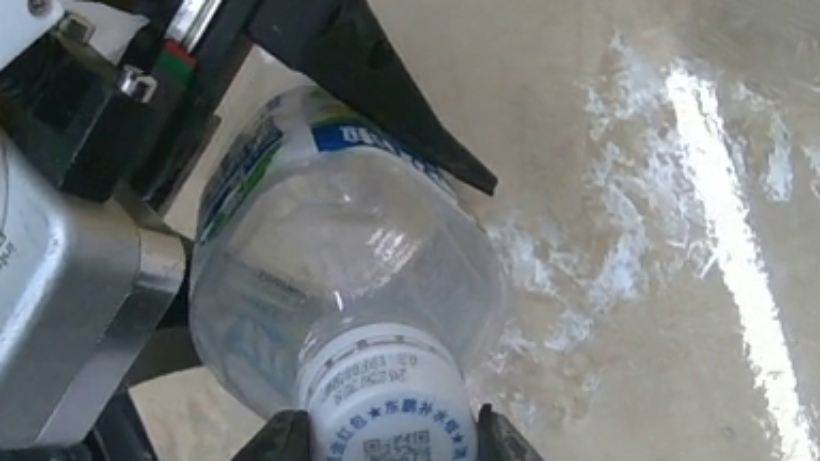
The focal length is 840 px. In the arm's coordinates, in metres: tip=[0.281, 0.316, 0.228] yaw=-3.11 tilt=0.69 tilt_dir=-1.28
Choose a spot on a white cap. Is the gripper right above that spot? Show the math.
White cap: pixel (381, 391)
Spot straight below the gripper: (393, 425)
Error right in the image ≈ 0.001 m
Error up in the image ≈ 0.011 m
Image right, in the arm's axes = (cos(yaw), sin(yaw)) = (cos(-3.11), sin(-3.11)) = (-1.000, -0.032)
Image up, in the arm's axes = (-sin(yaw), cos(yaw)) = (0.032, -1.000)
Move = error right × image right + error up × image up = 0.001 × (-1.000, -0.032) + 0.011 × (0.032, -1.000) = (-0.001, -0.011) m
Goal = tip + move = (0.281, 0.316) + (-0.001, -0.011) = (0.280, 0.305) m
Distance to move = √((-0.001)² + (-0.011)²) = 0.011 m
Lined up (within 0.02 m)? 0.011 < 0.02, so yes
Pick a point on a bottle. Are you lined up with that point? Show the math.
Bottle: pixel (349, 291)
Spot straight below the gripper: (393, 425)
Error right in the image ≈ -0.015 m
Error up in the image ≈ 0.019 m
Image right, in the arm's axes = (cos(yaw), sin(yaw)) = (cos(-3.11), sin(-3.11)) = (-1.000, -0.032)
Image up, in the arm's axes = (-sin(yaw), cos(yaw)) = (0.032, -1.000)
Move = error right × image right + error up × image up = -0.015 × (-1.000, -0.032) + 0.019 × (0.032, -1.000) = (0.016, -0.019) m
Goal = tip + move = (0.281, 0.316) + (0.016, -0.019) = (0.297, 0.297) m
Distance to move = √(0.016² + (-0.019)²) = 0.025 m
Lined up (within 0.02 m)? 0.025 ≥ 0.02, so no
